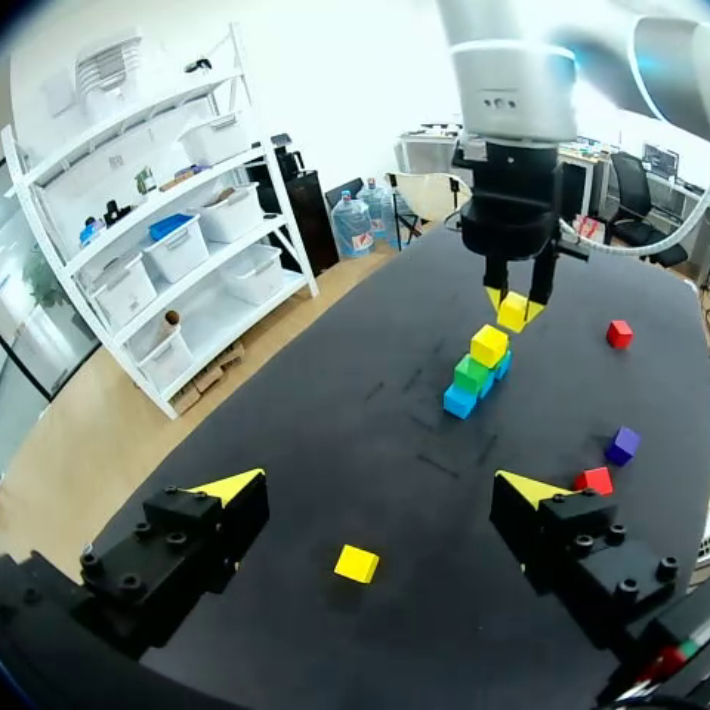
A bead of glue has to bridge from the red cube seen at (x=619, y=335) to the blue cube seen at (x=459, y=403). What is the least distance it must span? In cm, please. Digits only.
25.8

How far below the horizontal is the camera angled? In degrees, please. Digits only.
45

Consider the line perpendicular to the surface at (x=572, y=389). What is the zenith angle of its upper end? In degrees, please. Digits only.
0

